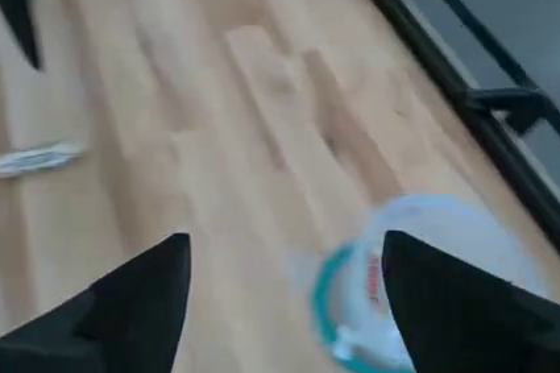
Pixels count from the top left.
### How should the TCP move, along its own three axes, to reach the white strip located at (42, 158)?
Shift 18 cm left, 5 cm down and 24 cm forward.

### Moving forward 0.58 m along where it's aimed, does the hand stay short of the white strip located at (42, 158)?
No

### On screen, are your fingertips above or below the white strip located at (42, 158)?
In the 2D image, the fingertips are below the white strip located at (42, 158).

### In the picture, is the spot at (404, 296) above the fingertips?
No.

